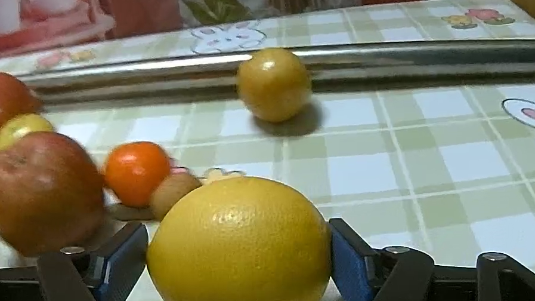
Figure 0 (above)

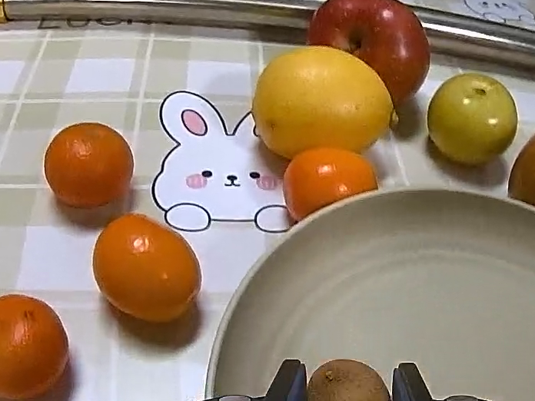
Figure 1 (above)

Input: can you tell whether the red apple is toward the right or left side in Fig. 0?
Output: Left.
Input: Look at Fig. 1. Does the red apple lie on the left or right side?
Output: Right.
